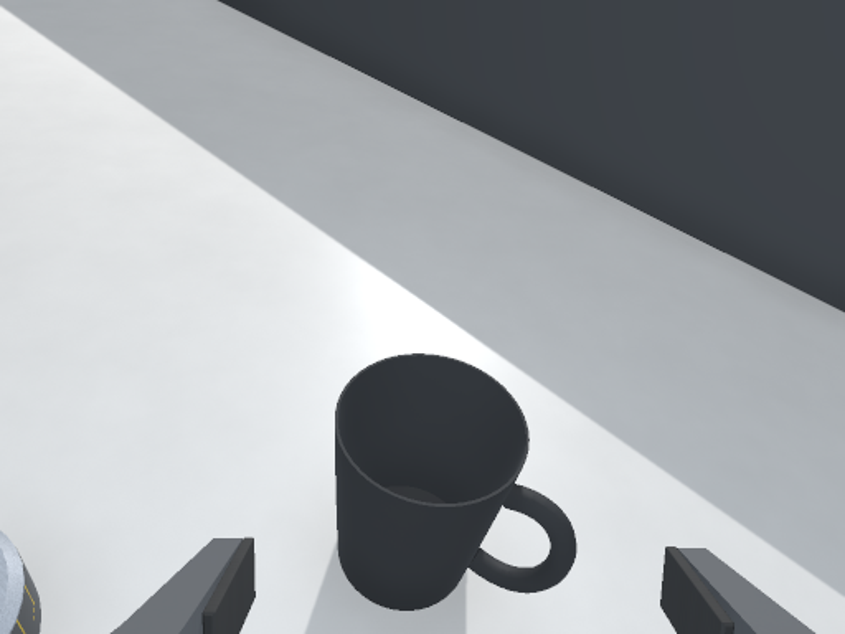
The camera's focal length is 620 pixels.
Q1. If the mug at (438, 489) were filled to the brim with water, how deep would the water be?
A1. Approximately 8.6 centimetres.

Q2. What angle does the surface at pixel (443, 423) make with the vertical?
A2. Approximately 4 deg.

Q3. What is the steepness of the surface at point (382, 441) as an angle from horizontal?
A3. Approximately 86 deg.

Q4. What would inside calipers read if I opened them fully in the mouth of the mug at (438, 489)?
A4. Approximately 7.3 centimetres.

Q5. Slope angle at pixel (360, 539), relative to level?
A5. Approximately 86 deg.

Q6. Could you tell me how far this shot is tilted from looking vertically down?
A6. Approximately 51 deg.

